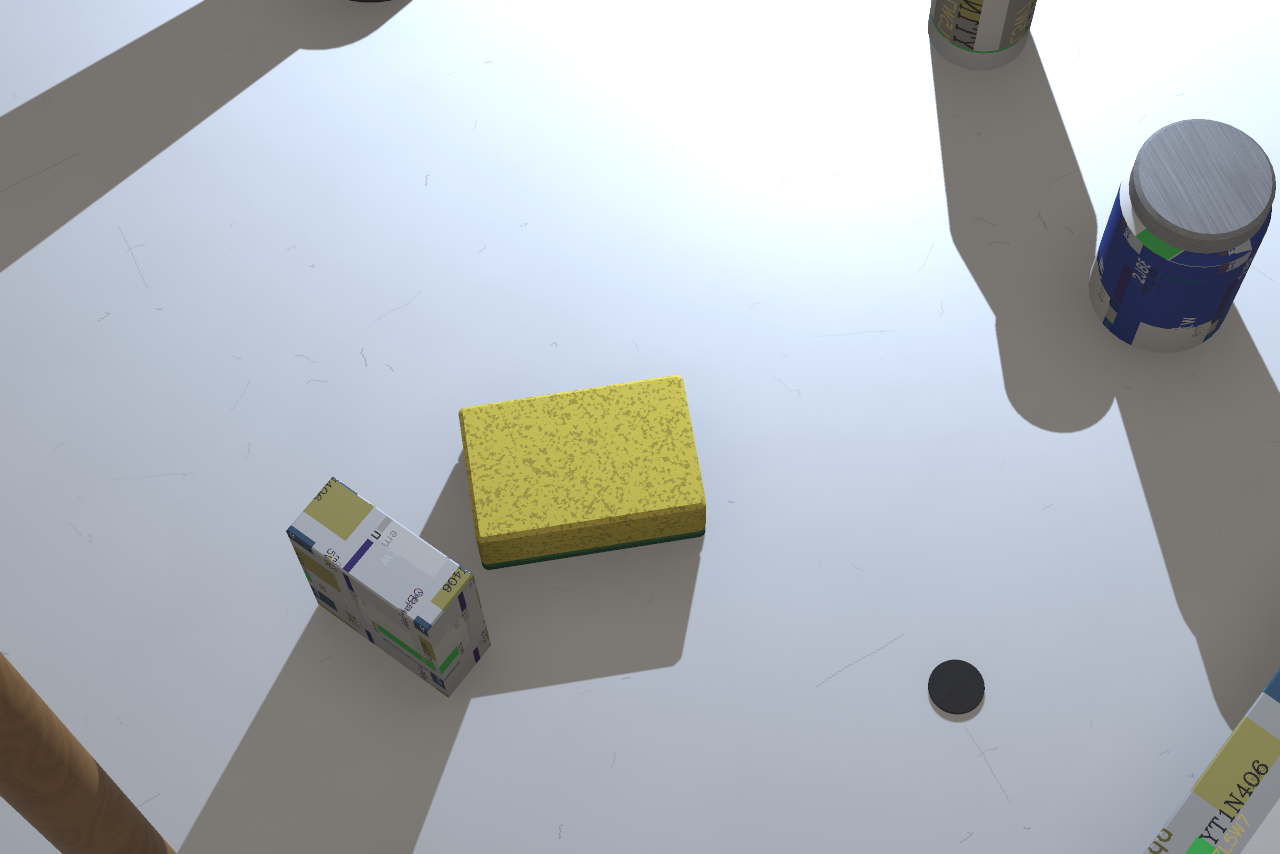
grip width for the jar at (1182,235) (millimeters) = 63
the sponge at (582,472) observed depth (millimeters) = 958
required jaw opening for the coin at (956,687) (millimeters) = 24
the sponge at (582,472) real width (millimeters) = 100
